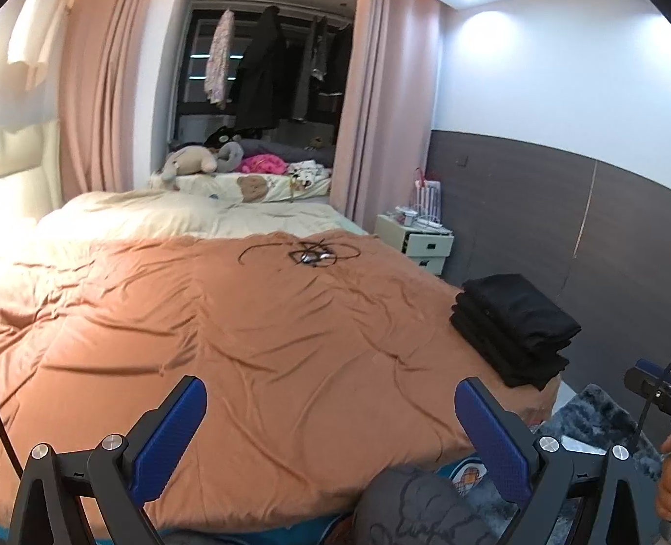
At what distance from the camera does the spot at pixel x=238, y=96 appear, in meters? about 1.826 meters
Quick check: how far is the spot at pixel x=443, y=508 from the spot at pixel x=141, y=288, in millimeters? about 807 millimeters
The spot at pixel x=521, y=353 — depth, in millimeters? about 545 millimeters
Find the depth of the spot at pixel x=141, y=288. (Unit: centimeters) about 67.9 centimeters
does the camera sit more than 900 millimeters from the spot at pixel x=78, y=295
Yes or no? no
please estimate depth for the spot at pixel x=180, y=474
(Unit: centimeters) about 28.4 centimeters
